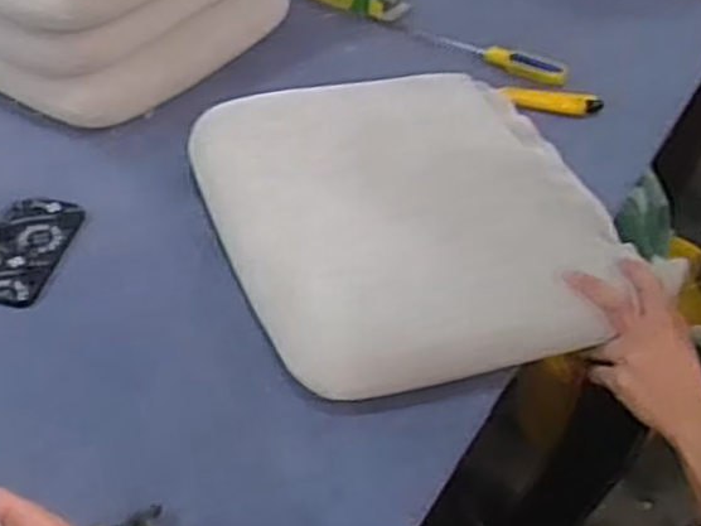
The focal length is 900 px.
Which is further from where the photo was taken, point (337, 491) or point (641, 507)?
point (641, 507)

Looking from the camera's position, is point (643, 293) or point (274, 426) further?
point (643, 293)

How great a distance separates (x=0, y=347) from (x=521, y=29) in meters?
0.985

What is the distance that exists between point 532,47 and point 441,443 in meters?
0.805

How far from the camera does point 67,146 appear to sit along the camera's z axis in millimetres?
1138

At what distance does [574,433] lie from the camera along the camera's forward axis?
1.493m

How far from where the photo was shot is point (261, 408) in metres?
0.834

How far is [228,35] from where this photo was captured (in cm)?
133.3

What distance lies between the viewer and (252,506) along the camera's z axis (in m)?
0.761

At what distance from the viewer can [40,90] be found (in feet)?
3.810

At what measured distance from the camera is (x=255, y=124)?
3.543 feet

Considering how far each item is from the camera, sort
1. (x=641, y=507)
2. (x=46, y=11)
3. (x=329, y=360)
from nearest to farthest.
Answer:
(x=329, y=360), (x=46, y=11), (x=641, y=507)

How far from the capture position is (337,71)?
137.7cm

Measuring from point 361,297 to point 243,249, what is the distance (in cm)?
15.4

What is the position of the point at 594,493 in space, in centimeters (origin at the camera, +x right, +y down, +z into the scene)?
(38.8, 37.3, 147.4)

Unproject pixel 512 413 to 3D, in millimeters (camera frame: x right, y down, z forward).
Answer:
(272, 258, 1560)

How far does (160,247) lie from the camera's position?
38.93 inches

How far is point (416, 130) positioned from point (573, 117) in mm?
333

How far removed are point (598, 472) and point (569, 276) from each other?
622 mm

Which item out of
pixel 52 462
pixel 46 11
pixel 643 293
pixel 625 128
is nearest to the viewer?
pixel 52 462

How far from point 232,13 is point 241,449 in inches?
29.31

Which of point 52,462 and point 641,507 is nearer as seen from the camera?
point 52,462

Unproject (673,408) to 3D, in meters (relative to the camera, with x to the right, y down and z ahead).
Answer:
(0.307, 0.141, 0.896)
